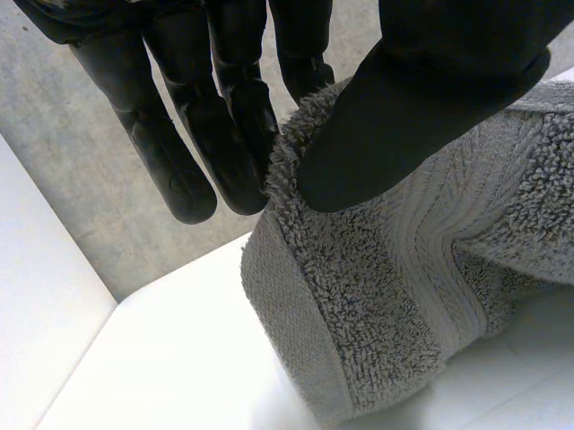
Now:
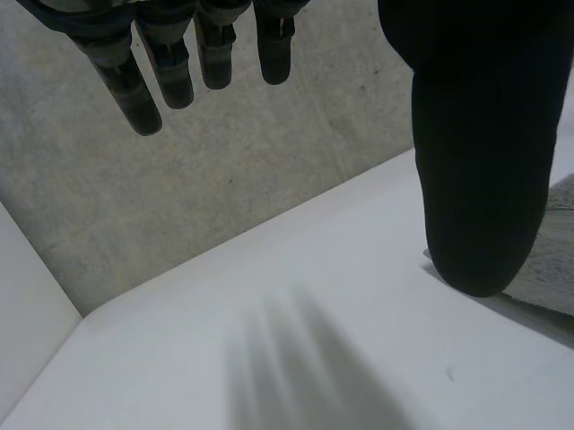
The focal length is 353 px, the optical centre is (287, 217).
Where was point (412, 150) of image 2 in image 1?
hidden
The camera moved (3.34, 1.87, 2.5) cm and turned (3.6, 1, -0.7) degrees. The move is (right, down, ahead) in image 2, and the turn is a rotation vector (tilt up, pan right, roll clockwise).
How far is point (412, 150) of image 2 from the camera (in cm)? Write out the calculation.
In image 1: hidden, so can't triangulate
Depth ≈ 70.6 cm
